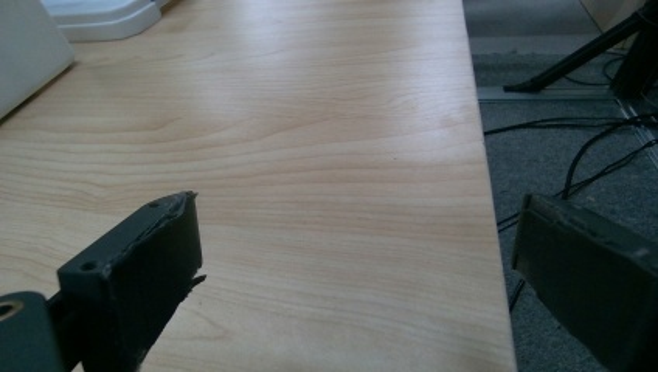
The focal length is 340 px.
1. Is the point at (197, 61) further back in the scene than the point at (228, 194)? Return JSON.
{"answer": true}
2. Camera-to-point at (371, 101) range? Give it in inches. Return JSON.
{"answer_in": 8.6}
3. In terms of distance to the camera, which is greater: the point at (332, 169) or the point at (322, 334)? Return JSON.
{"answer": "point at (332, 169)"}
